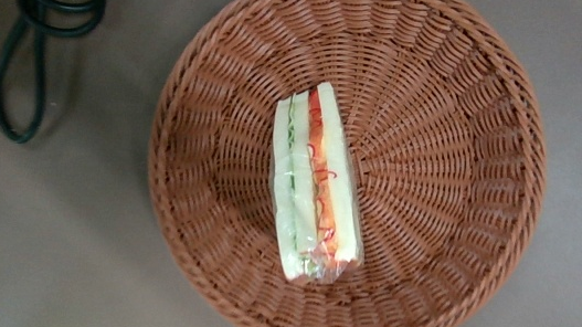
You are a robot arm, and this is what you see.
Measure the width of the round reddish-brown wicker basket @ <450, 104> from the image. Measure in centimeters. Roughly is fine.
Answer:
29 centimeters, roughly.
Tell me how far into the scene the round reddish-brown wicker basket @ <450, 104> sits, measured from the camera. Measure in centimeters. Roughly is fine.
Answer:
34 centimeters.
